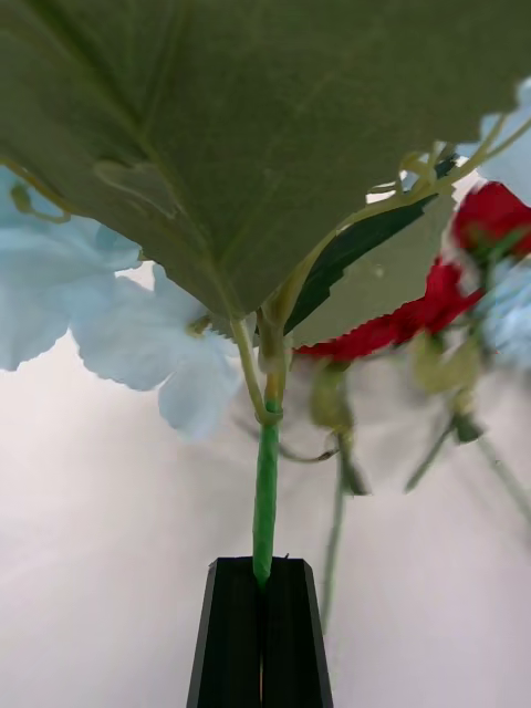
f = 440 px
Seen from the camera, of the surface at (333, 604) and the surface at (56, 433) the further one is the surface at (333, 604).
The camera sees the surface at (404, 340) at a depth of 13.2 inches.
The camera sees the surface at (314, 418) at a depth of 11.8 inches.
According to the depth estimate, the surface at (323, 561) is 12.6 inches from the camera.
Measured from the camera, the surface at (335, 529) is 12.9 inches away.
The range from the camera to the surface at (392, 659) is 12.8 inches.
